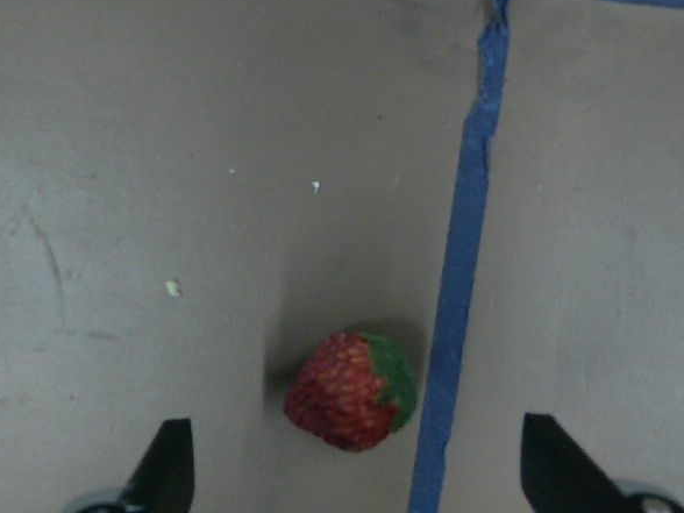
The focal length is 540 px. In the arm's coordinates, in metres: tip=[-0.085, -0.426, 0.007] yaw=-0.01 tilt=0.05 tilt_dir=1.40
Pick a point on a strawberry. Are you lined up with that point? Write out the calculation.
Strawberry: pixel (354, 391)
Where the gripper would land: (354, 430)
Offset right in the image ≈ -0.001 m
Offset up in the image ≈ 0.015 m
Image right, in the arm's axes = (cos(yaw), sin(yaw)) = (cos(-0.01), sin(-0.01)) = (1.000, -0.010)
Image up, in the arm's axes = (-sin(yaw), cos(yaw)) = (0.010, 1.000)
Move = offset right × image right + offset up × image up = -0.001 × (1.000, -0.010) + 0.015 × (0.010, 1.000) = (-0.001, 0.015) m
New position = tip + move = (-0.085, -0.426) + (-0.001, 0.015) = (-0.086, -0.411) m
Length of the move = √((-0.001)² + 0.015²) = 0.015 m
Lined up (within 0.02 m)? 0.015 < 0.02, so yes
